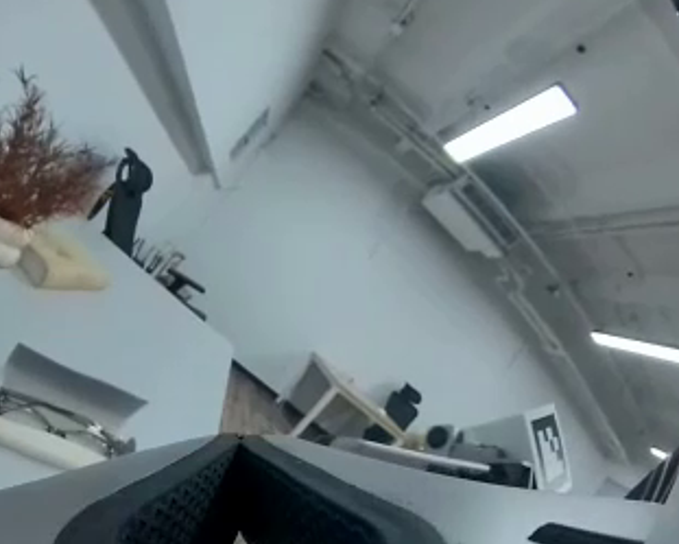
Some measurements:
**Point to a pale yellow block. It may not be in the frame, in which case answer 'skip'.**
<64, 267>

